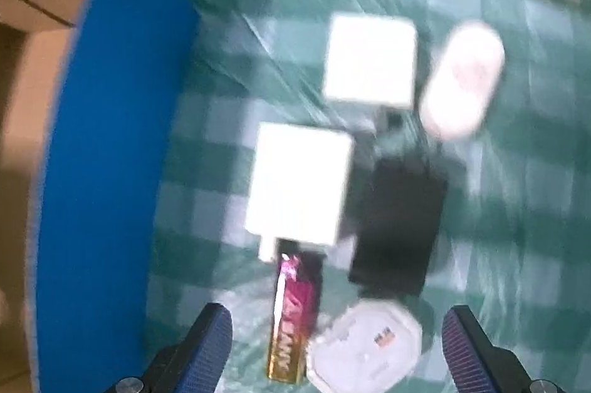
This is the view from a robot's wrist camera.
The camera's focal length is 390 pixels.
Which is horizontally closer to the image's right edge, the black block at 400,226 or the magenta-and-gold lighter? Format: JSON
=> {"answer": "the black block"}
Counting the magenta-and-gold lighter and the black block at 400,226, how many lie further right in the image than the black block at 400,226: one or none? Format: JSON
=> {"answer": "none"}
Which side of the white oval case at 463,85 do I nudge, right or left, so it ends up closer to the middle of the image? Format: JSON
=> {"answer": "right"}
Pulling a blind down over this picture from the top, which disappears first: the white charger or the magenta-and-gold lighter? Format: JSON
=> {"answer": "the white charger"}
